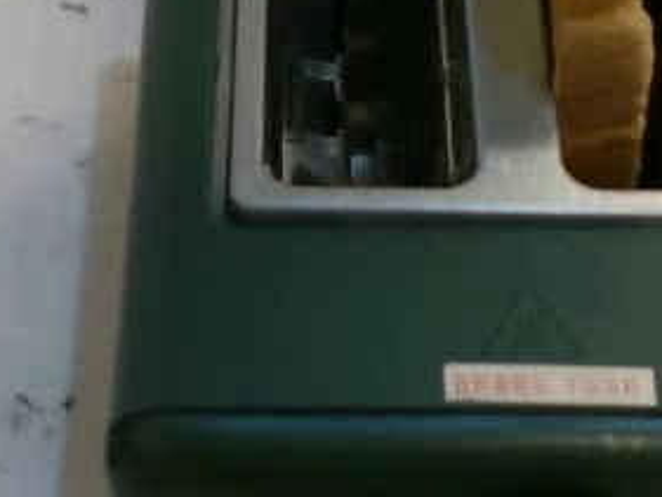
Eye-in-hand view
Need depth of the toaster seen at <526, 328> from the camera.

About 8.2 inches.

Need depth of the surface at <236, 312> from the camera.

About 8.2 inches.

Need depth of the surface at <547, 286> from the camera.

About 8.3 inches.

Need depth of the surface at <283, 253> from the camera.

About 8.4 inches.

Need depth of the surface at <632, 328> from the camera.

About 8.2 inches.

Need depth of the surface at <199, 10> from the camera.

About 9.6 inches.

